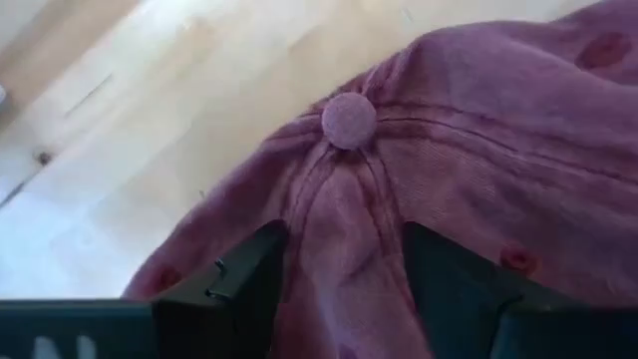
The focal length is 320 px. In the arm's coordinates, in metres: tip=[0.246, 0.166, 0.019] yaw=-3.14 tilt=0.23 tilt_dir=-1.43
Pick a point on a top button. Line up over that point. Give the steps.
Top button: at (348, 120)
Where the gripper would land: (351, 238)
Offset right in the image ≈ -0.002 m
Offset up in the image ≈ 0.039 m
Image right, in the arm's axes = (cos(yaw), sin(yaw)) = (cos(-3.14), sin(-3.14)) = (-1.000, -0.002)
Image up, in the arm's axes = (-sin(yaw), cos(yaw)) = (0.002, -1.000)
Move = offset right × image right + offset up × image up = -0.002 × (-1.000, -0.002) + 0.039 × (0.002, -1.000) = (0.002, -0.039) m
Target = tip + move = (0.246, 0.166) + (0.002, -0.039) = (0.248, 0.127) m
Length of the move = √(0.002² + (-0.039)²) = 0.039 m
Lined up to begin with (within 0.02 m)? 0.039 ≥ 0.02, so no
